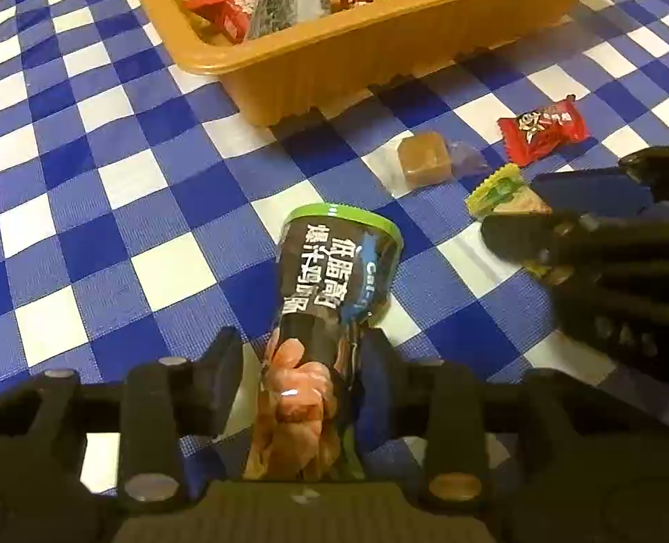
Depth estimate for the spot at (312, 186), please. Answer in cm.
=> 21.8 centimetres
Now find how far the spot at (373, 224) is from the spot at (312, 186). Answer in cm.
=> 4.7 centimetres
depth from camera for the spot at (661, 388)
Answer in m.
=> 0.168 metres
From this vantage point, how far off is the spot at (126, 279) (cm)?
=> 19.2 centimetres
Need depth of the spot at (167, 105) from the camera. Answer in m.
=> 0.243 metres
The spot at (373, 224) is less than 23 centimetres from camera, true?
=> yes
